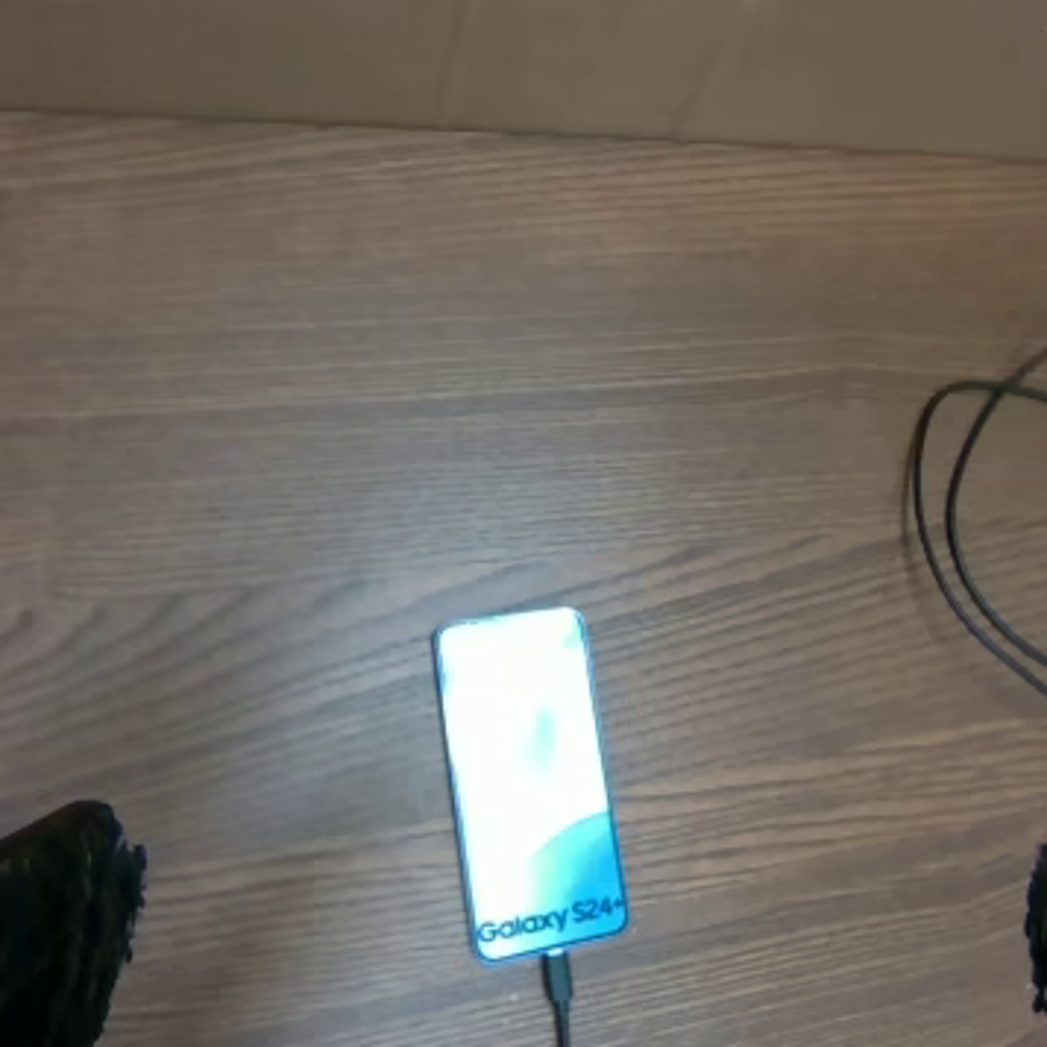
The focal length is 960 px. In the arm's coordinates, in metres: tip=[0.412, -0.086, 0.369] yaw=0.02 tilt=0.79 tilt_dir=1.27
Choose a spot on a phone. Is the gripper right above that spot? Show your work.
Phone: at (541, 846)
Spot straight below the gripper: (341, 810)
Error right in the image ≈ 0.095 m
Error up in the image ≈ -0.015 m
Image right, in the arm's axes = (cos(yaw), sin(yaw)) = (cos(0.02), sin(0.02)) = (1.000, 0.020)
Image up, in the arm's axes = (-sin(yaw), cos(yaw)) = (-0.020, 1.000)
Move = error right * image right + error up * image up = 0.095 * (1.000, 0.020) + (-0.015) * (-0.020, 1.000) = (0.095, -0.013) m
Goal = tip + move = (0.412, -0.086) + (0.095, -0.013) = (0.507, -0.099) m
Distance to move = sqrt(0.095^2 + (-0.013)^2) = 0.096 m
Lined up (within 0.02 m)? 0.096 >= 0.02, so no
